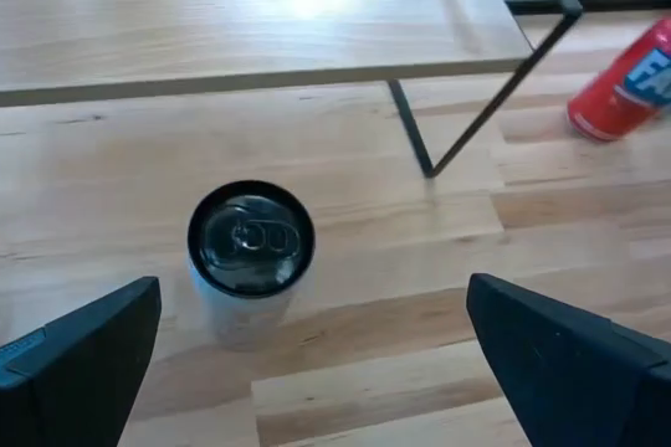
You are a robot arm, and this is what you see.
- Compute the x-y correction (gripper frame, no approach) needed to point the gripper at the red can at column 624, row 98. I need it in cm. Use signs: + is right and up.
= [31.5, 4.1]
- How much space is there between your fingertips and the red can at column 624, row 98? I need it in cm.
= 43.5
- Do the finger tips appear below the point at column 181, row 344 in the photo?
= no
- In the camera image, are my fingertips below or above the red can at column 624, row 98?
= below
